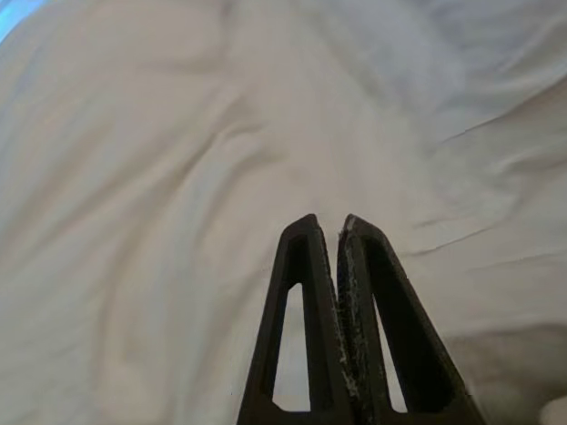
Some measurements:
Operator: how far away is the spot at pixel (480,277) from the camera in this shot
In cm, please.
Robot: 49.0
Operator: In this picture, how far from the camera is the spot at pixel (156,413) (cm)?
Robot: 37.1
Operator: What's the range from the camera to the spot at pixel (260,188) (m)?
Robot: 0.448
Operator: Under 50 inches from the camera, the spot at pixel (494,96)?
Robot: yes
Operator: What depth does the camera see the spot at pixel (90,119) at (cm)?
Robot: 49.8
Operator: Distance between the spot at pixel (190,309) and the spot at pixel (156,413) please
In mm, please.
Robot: 70
